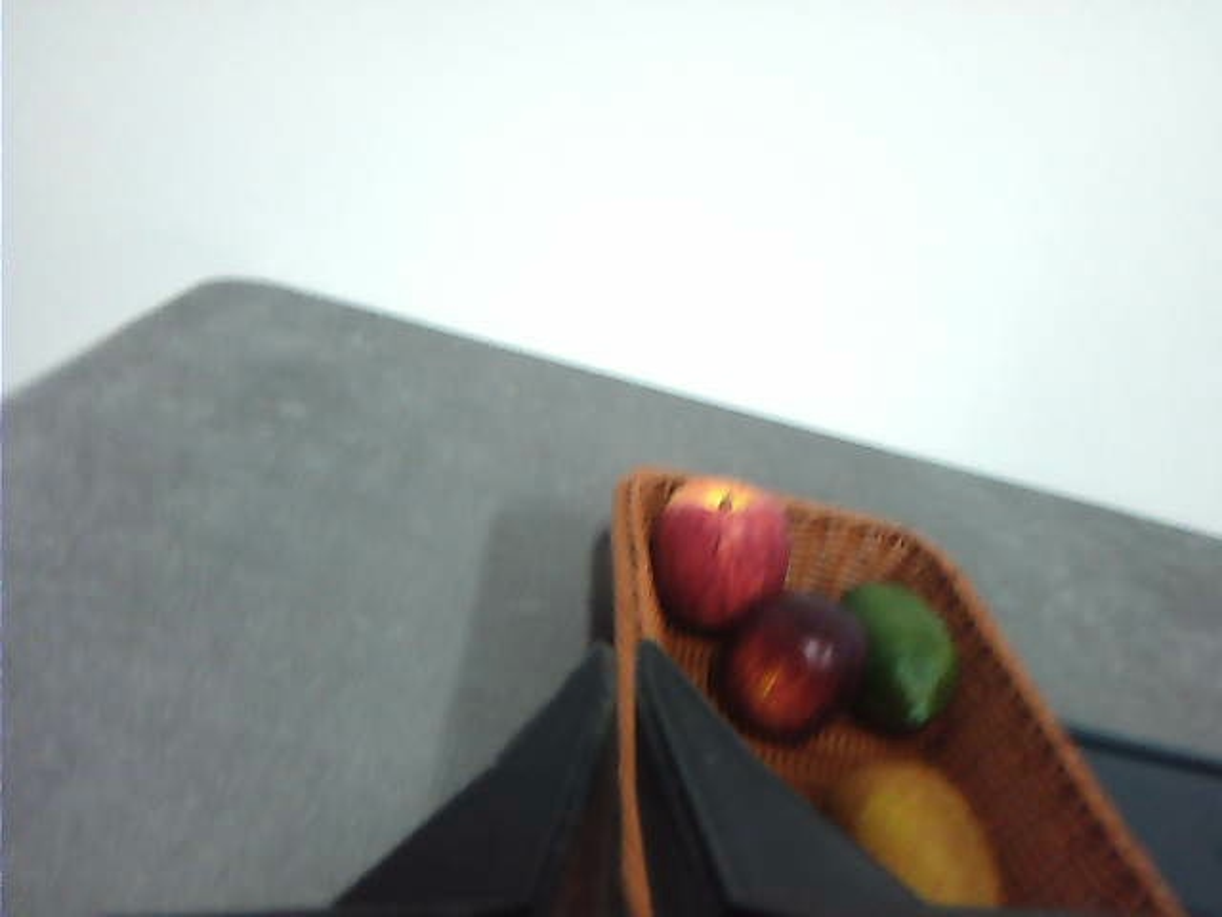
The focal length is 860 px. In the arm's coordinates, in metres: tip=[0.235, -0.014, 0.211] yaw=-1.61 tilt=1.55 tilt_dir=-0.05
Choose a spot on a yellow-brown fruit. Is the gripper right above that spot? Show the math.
Yellow-brown fruit: at (921, 831)
Spot straight below the gripper: below the picture
Gap right in the picture ~ 0.139 m
Gap up in the picture ~ 0.127 m
Picture right, in the arm's axes = (cos(yaw), sin(yaw)) = (cos(-1.61), sin(-1.61)) = (-0.039, -0.999)
Picture up, in the arm's axes = (-sin(yaw), cos(yaw)) = (0.999, -0.039)
Move = gap right * picture right + gap up * picture up = 0.139 * (-0.039, -0.999) + 0.127 * (0.999, -0.039) = (0.121, -0.144) m
Goal = tip + move = (0.235, -0.014) + (0.121, -0.144) = (0.356, -0.158) m
Distance to move = sqrt(0.121**2 + (-0.144)**2) = 0.188 m
Lined up (within 0.02 m)? 0.188 >= 0.02, so no
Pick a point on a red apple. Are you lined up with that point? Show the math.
Red apple: at (724, 551)
Spot straight below the gripper: below the picture
Gap right in the picture ~ 0.077 m
Gap up in the picture ~ 0.263 m
Picture right, in the arm's axes = (cos(yaw), sin(yaw)) = (cos(-1.61), sin(-1.61)) = (-0.039, -0.999)
Picture up, in the arm's axes = (-sin(yaw), cos(yaw)) = (0.999, -0.039)
Move = gap right * picture right + gap up * picture up = 0.077 * (-0.039, -0.999) + 0.263 * (0.999, -0.039) = (0.260, -0.087) m
Goal = tip + move = (0.235, -0.014) + (0.260, -0.087) = (0.495, -0.101) m
Distance to move = sqrt(0.260**2 + (-0.087)**2) = 0.274 m
Lined up (within 0.02 m)? 0.274 >= 0.02, so no
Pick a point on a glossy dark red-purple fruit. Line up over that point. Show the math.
Glossy dark red-purple fruit: at (787, 661)
Spot straight below the gripper: below the picture
Gap right in the picture ~ 0.104 m
Gap up in the picture ~ 0.206 m
Picture right, in the arm's axes = (cos(yaw), sin(yaw)) = (cos(-1.61), sin(-1.61)) = (-0.039, -0.999)
Picture up, in the arm's axes = (-sin(yaw), cos(yaw)) = (0.999, -0.039)
Move = gap right * picture right + gap up * picture up = 0.104 * (-0.039, -0.999) + 0.206 * (0.999, -0.039) = (0.202, -0.112) m
Goal = tip + move = (0.235, -0.014) + (0.202, -0.112) = (0.437, -0.126) m
Distance to move = sqrt(0.202**2 + (-0.112)**2) = 0.231 m
Lined up already (within 0.02 m)? 0.231 >= 0.02, so no
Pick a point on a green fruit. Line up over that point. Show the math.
Green fruit: at (902, 656)
Spot straight below the gripper: below the picture
Gap right in the picture ~ 0.162 m
Gap up in the picture ~ 0.231 m
Picture right, in the arm's axes = (cos(yaw), sin(yaw)) = (cos(-1.61), sin(-1.61)) = (-0.039, -0.999)
Picture up, in the arm's axes = (-sin(yaw), cos(yaw)) = (0.999, -0.039)
Move = gap right * picture right + gap up * picture up = 0.162 * (-0.039, -0.999) + 0.231 * (0.999, -0.039) = (0.224, -0.171) m
Goal = tip + move = (0.235, -0.014) + (0.224, -0.171) = (0.459, -0.185) m
Distance to move = sqrt(0.224**2 + (-0.171)**2) = 0.282 m
Lined up already (within 0.02 m)? 0.282 >= 0.02, so no
